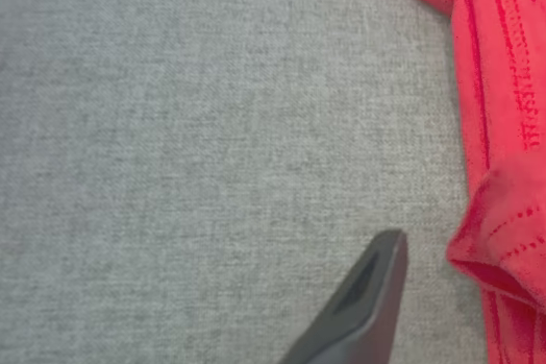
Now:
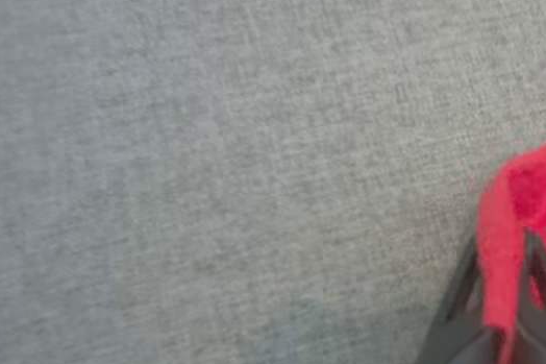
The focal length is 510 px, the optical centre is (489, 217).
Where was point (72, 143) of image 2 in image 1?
[222, 71]
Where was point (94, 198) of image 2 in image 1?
[228, 109]
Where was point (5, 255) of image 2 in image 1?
[155, 132]
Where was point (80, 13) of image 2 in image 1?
out of view
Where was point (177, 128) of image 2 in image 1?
[297, 77]
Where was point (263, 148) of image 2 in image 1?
[354, 101]
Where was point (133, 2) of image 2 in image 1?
out of view
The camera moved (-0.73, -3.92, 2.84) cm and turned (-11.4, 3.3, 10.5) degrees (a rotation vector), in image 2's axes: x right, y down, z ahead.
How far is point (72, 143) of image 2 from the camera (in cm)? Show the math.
Same point in image 1: (222, 71)
Lens distortion: too large to triangulate
Depth ≈ 10.4 cm
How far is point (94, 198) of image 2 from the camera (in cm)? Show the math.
Same point in image 1: (228, 109)
Lens distortion: too large to triangulate
Depth ≈ 10.2 cm
